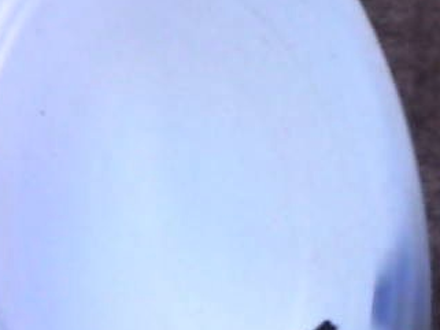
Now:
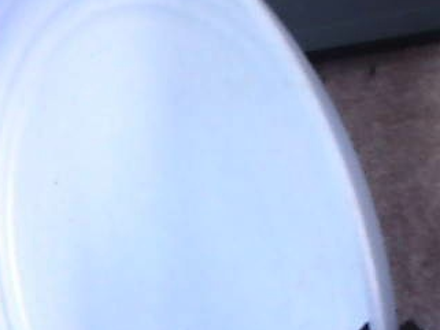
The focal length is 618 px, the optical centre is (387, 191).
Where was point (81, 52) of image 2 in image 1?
out of view
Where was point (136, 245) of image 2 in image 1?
out of view
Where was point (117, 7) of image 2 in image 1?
out of view
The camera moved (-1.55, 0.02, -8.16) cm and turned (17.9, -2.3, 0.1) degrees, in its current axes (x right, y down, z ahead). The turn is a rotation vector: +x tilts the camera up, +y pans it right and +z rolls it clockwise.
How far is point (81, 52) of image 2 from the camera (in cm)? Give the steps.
Match in image 1: out of view, so can't triangulate
Depth by eye ≈ 17.9 cm
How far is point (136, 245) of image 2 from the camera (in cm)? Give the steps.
Match in image 1: out of view, so can't triangulate
Depth by eye ≈ 18.5 cm
